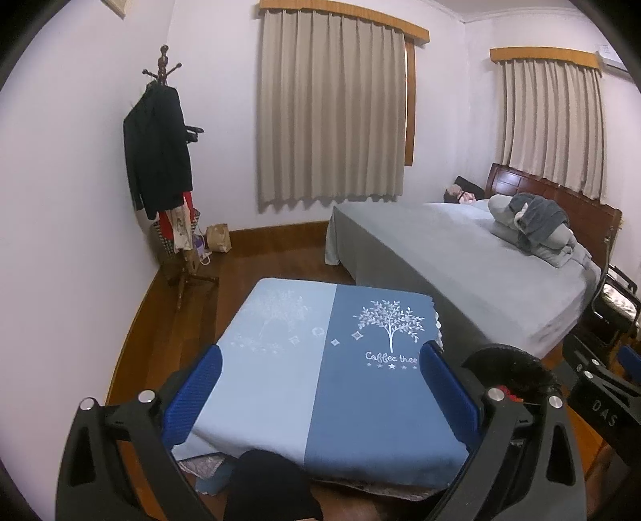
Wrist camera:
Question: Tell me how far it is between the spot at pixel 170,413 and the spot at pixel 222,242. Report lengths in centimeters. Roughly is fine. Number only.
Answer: 233

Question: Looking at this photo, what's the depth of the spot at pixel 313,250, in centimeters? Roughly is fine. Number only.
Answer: 234

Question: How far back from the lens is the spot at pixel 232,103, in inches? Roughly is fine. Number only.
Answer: 67

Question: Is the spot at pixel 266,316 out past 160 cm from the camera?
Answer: No

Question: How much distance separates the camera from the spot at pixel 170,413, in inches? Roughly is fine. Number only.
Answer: 3

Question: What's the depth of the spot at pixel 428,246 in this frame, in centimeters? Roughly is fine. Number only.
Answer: 127

